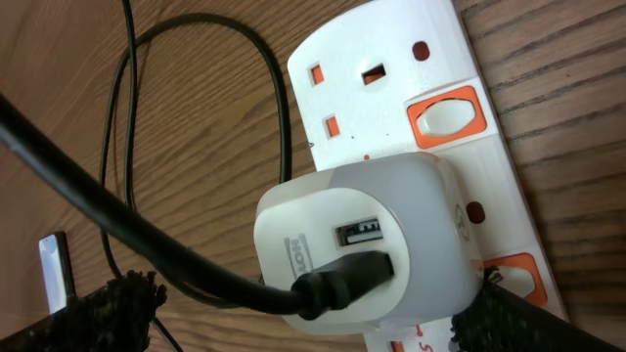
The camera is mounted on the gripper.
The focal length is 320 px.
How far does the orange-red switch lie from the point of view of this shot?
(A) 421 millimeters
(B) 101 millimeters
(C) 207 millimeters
B

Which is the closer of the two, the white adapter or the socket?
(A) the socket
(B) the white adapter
B

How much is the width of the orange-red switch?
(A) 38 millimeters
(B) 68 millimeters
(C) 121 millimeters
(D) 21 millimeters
D

